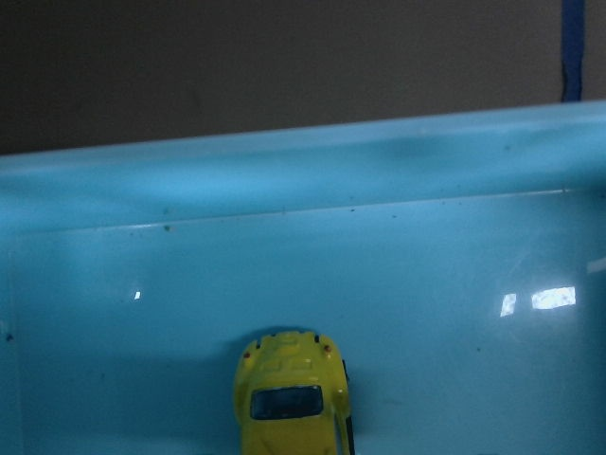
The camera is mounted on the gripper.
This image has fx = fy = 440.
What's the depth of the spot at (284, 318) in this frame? Its depth is about 19.5 cm.
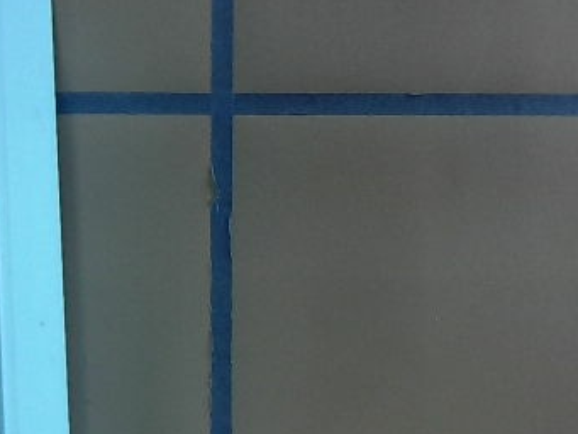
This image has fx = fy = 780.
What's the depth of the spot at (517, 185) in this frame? Its depth is about 37.1 cm.
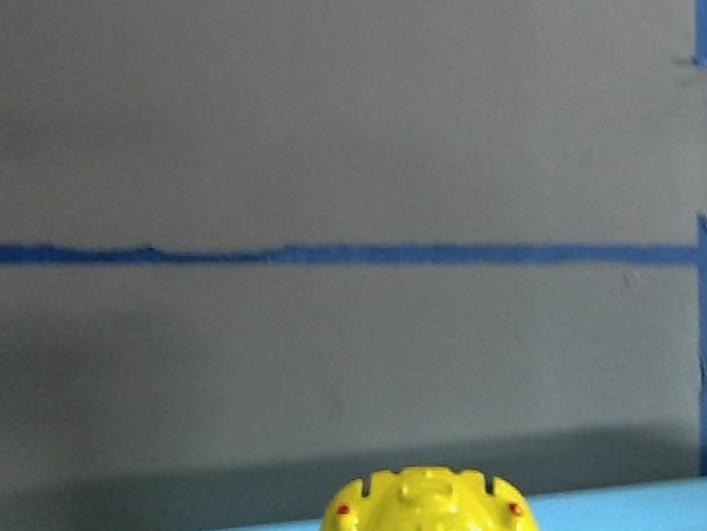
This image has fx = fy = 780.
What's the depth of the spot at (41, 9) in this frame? Its depth is about 36.5 cm.
